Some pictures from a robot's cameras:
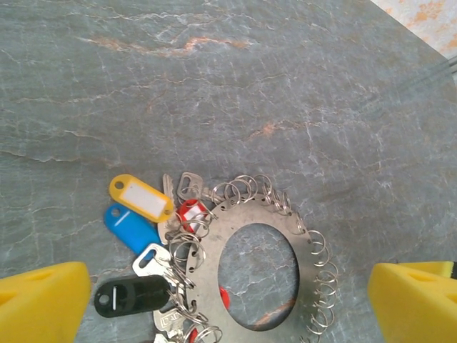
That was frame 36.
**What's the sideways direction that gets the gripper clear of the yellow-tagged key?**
right

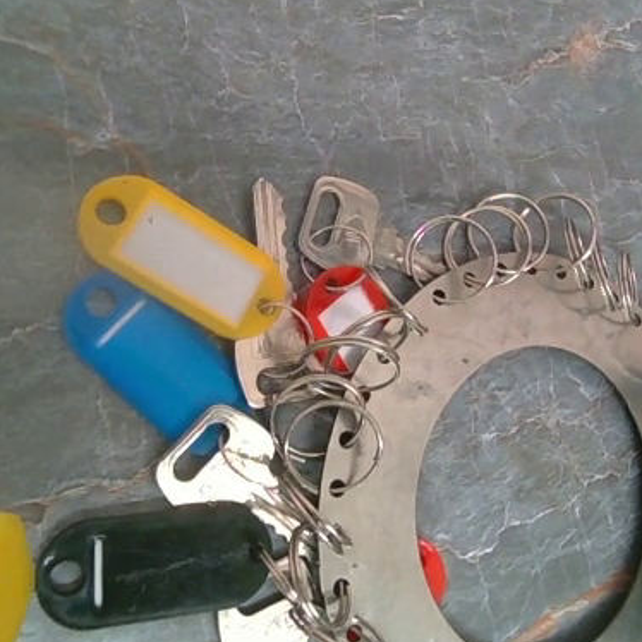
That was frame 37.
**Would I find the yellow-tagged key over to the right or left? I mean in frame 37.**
left

